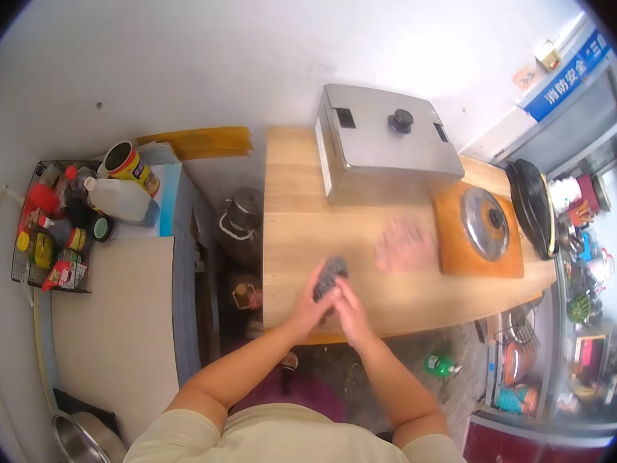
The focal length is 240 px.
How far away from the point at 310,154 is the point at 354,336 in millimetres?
460

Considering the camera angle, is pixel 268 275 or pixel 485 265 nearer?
pixel 268 275

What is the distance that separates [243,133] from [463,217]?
72.8 cm

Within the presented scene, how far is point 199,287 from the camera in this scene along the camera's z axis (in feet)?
2.997

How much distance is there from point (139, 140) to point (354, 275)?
2.592ft

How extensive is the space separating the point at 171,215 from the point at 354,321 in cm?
56.5

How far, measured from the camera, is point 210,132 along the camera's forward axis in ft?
2.181

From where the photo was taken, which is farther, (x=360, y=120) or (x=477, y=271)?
(x=477, y=271)

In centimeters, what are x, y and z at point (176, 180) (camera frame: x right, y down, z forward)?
(-40.4, -16.1, 64.1)

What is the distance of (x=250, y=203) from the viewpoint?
823mm

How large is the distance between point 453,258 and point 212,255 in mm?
972

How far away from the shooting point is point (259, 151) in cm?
78.8

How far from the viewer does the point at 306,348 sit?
1.126 meters

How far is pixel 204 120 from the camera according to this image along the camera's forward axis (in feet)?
2.020

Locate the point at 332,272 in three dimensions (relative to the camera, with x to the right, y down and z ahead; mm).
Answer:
(43, 72, 415)

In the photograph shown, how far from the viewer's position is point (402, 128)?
0.468 metres

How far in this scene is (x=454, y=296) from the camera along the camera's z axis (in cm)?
52.3

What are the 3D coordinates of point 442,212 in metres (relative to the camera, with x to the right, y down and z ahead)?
(0.387, -0.060, 0.610)

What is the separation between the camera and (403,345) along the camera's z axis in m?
1.182

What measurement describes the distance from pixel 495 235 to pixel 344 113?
641 mm
